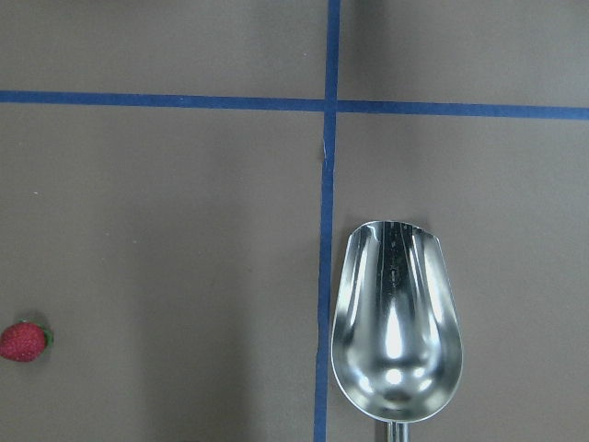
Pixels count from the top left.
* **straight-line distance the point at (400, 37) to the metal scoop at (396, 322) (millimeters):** 234
